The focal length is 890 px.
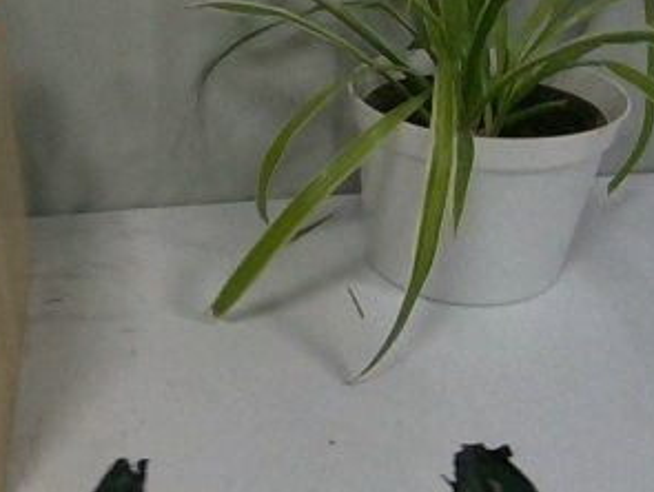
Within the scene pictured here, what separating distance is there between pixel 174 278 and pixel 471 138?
23.7 cm

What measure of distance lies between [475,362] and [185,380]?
18.3 centimetres

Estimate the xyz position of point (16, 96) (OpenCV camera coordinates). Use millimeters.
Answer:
(-230, -112, 632)

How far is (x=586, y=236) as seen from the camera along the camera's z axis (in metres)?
0.73

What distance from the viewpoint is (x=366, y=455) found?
0.49 meters

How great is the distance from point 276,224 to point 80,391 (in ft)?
0.51

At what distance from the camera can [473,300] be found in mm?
625

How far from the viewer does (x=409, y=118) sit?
60.4 centimetres

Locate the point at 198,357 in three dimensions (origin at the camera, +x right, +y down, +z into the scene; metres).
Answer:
(-0.082, 0.071, 0.556)

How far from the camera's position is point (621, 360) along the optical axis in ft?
1.93

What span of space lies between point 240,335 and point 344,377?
0.254ft

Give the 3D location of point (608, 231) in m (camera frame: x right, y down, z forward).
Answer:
(0.217, -0.011, 0.734)

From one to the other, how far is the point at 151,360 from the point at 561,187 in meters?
0.28

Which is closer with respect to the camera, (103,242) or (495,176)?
(495,176)

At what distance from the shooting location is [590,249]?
2.321 feet

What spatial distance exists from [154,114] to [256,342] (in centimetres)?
20.9

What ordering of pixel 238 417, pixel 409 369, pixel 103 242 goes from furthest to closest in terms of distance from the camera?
pixel 103 242
pixel 409 369
pixel 238 417

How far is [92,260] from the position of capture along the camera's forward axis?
65.0 centimetres

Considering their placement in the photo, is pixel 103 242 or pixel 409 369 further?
pixel 103 242

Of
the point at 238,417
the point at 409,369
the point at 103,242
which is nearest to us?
the point at 238,417

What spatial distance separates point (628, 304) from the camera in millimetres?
645

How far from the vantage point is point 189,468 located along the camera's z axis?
0.47m
